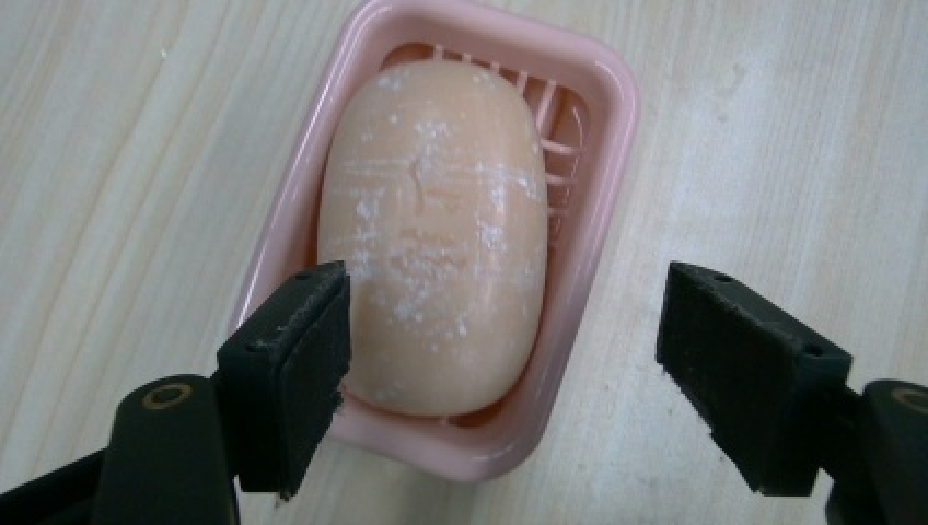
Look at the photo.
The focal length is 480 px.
The length of the soap bar is about 0.087 meters.
For the soap bar, the width is 0.056 meters.
The scene depth at the pink soap dish is 0.132 meters.
